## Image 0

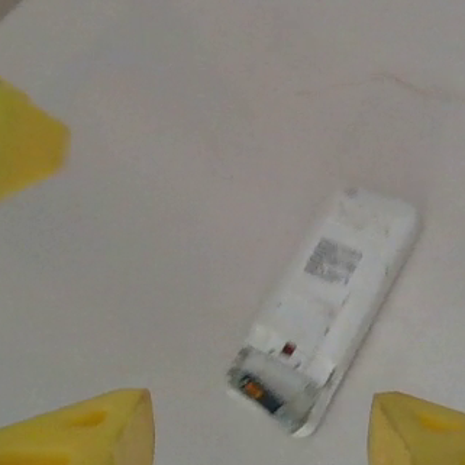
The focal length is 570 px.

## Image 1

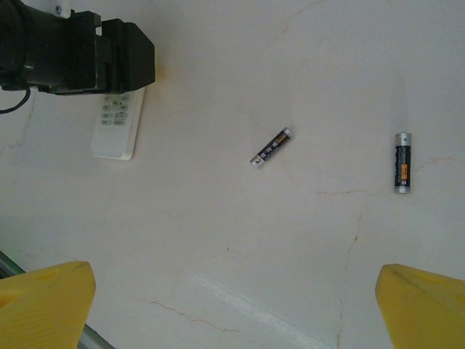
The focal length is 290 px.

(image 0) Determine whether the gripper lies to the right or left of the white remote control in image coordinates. Left.
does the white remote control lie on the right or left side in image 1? Left.
